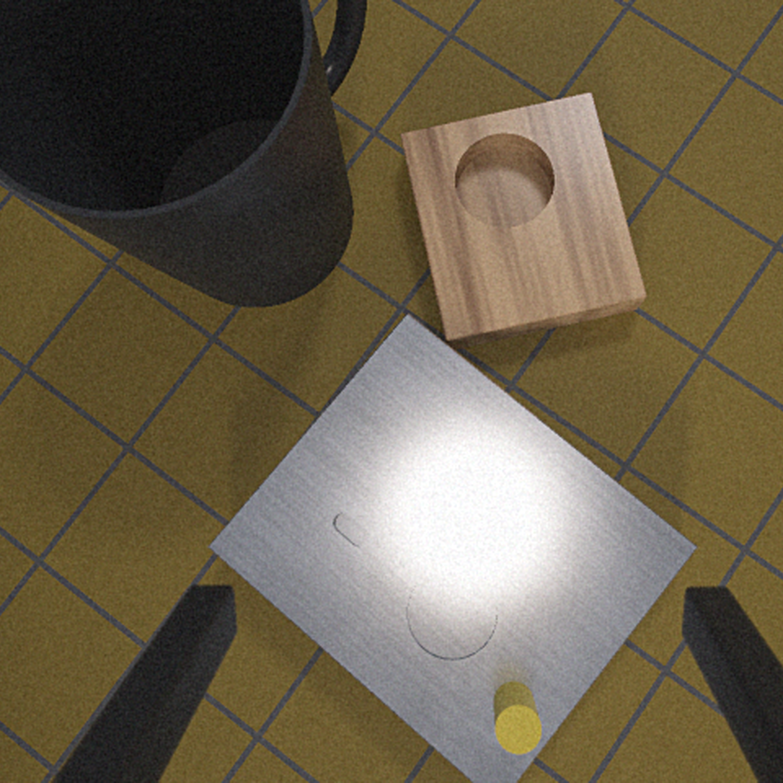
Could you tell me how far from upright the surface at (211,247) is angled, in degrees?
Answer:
4 degrees
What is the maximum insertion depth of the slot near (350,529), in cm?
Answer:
0.4 centimetres
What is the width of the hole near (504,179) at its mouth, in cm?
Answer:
3.6 centimetres
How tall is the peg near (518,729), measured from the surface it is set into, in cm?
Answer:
2.8 centimetres
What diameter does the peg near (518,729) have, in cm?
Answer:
1.3 centimetres
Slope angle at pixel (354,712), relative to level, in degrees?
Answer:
0 degrees
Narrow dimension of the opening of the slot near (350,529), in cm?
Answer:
0.6 centimetres
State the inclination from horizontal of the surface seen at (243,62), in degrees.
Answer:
85 degrees
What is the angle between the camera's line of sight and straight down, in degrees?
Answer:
11 degrees
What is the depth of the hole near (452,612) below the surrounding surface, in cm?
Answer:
0.3 centimetres
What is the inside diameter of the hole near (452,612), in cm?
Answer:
2.9 centimetres
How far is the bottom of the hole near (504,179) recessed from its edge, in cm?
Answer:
1.3 centimetres
